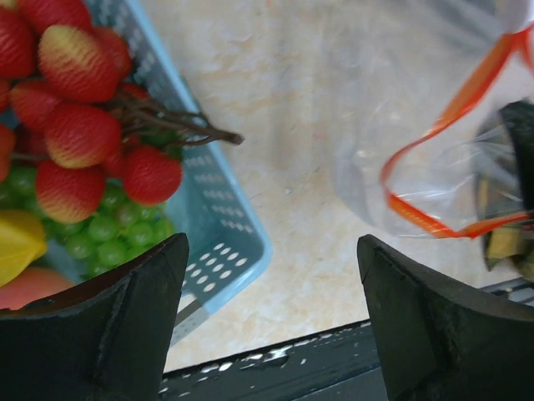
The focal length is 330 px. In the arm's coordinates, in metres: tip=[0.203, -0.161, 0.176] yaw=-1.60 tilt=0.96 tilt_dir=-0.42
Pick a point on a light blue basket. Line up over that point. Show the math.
Light blue basket: at (210, 209)
Spot straight below the gripper: (189, 220)
Gap right in the picture ≈ 0.018 m
Gap up in the picture ≈ 0.010 m
Picture right, in the arm's axes = (cos(yaw), sin(yaw)) = (cos(-1.60), sin(-1.60)) = (-0.029, -1.000)
Picture up, in the arm's axes = (-sin(yaw), cos(yaw)) = (1.000, -0.029)
Move = gap right × picture right + gap up × picture up = 0.018 × (-0.029, -1.000) + 0.010 × (1.000, -0.029) = (0.009, -0.018) m
New position = tip + move = (0.203, -0.161) + (0.009, -0.018) = (0.212, -0.179) m
Distance to move = √(0.009² + (-0.018)²) = 0.02012 m
Already lined up (within 0.02 m)? 0.02012 ≥ 0.02, so no
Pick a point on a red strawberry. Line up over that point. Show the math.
Red strawberry: at (69, 194)
Spot straight below the gripper: (189, 220)
Gap right in the picture ≈ -0.087 m
Gap up in the picture ≈ 0.022 m
Picture right, in the arm's axes = (cos(yaw), sin(yaw)) = (cos(-1.60), sin(-1.60)) = (-0.029, -1.000)
Picture up, in the arm's axes = (-sin(yaw), cos(yaw)) = (1.000, -0.029)
Move = gap right × picture right + gap up × picture up = -0.087 × (-0.029, -1.000) + 0.022 × (1.000, -0.029) = (0.025, 0.086) m
New position = tip + move = (0.203, -0.161) + (0.025, 0.086) = (0.228, -0.075) m
Distance to move = √(0.025² + 0.086²) = 0.090 m
Already lined up (within 0.02 m)? 0.090 ≥ 0.02, so no
